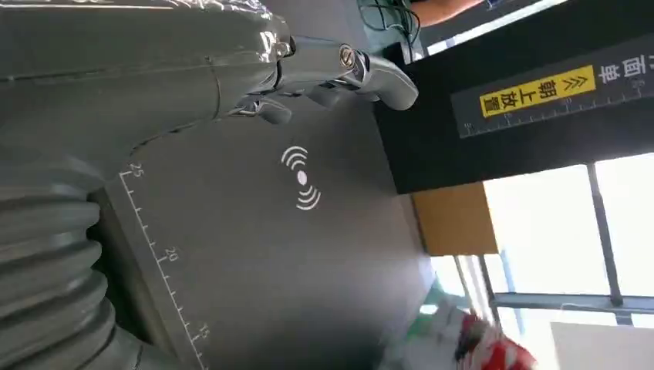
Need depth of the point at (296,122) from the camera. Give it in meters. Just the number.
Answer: 0.319
